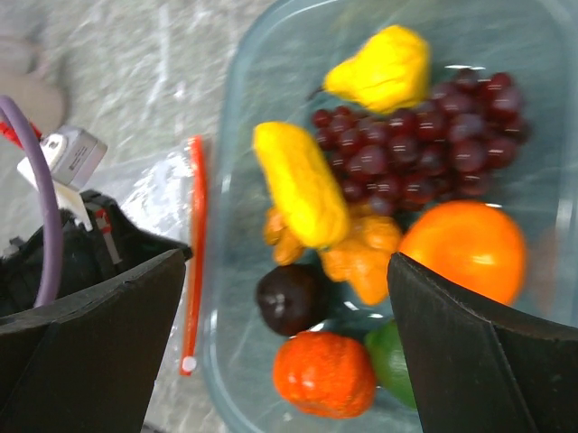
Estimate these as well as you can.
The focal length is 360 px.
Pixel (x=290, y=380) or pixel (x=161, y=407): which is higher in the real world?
Pixel (x=290, y=380).
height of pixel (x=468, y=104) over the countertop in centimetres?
Approx. 5.6 cm.
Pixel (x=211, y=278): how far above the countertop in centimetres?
Approx. 0.0 cm.
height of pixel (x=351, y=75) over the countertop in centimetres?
Approx. 4.7 cm.
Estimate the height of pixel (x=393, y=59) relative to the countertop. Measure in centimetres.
Approx. 6.1 cm.
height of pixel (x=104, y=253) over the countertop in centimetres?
Approx. 13.7 cm.
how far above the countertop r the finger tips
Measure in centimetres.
Approx. 18.1 cm.
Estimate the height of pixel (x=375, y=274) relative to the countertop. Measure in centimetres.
Approx. 3.9 cm.
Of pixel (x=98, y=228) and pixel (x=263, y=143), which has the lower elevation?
Pixel (x=263, y=143).
